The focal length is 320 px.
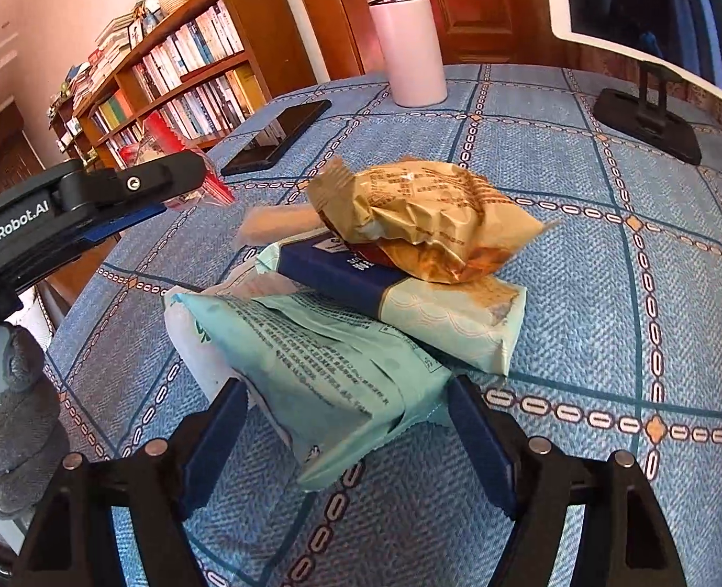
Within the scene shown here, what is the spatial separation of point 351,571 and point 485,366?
9.4 centimetres

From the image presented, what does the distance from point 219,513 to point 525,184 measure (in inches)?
10.28

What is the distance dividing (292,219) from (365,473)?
0.15 metres

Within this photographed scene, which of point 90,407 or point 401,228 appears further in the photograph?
point 90,407

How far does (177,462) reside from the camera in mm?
63

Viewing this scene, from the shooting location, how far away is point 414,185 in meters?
0.11

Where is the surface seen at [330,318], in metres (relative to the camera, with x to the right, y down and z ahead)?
(-0.011, 0.009, 0.121)

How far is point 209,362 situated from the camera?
0.14 metres

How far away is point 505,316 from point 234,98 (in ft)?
3.77

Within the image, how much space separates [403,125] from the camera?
282 millimetres

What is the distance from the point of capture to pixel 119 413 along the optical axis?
0.515ft

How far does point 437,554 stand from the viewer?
0.09m

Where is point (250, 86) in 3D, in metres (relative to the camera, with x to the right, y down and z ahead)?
(-0.336, -0.641, 0.803)

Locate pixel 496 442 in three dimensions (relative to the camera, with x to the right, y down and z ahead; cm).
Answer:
(3.6, 3.9, 7.3)

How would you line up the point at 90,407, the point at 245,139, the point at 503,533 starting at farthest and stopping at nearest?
the point at 245,139, the point at 90,407, the point at 503,533

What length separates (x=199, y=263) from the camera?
0.23 meters

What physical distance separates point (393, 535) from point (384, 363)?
6.8cm

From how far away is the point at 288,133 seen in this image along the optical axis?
0.33m

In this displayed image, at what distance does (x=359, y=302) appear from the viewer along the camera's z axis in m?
0.12

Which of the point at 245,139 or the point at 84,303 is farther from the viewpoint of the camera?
the point at 245,139

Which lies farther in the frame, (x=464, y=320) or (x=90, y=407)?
(x=90, y=407)

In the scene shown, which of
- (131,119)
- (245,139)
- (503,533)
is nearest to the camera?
(503,533)

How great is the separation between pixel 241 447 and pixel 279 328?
6.7 cm
